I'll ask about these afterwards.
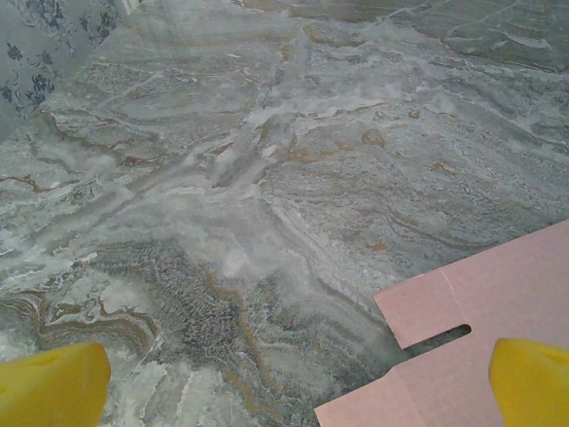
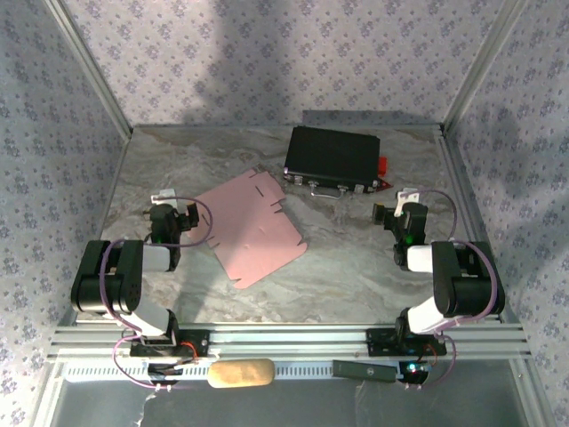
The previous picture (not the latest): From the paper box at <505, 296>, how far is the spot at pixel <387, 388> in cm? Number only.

6.4

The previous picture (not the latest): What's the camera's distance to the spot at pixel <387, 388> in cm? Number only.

13.8

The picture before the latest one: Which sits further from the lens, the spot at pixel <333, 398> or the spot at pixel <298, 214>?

spot at pixel <298, 214>

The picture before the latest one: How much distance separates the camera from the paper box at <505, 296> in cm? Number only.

15.6

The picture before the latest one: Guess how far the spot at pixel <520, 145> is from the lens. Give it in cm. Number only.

20.9

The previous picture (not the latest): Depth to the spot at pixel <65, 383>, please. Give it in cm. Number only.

7.9

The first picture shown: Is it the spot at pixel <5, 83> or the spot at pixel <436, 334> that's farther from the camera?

spot at pixel <5, 83>

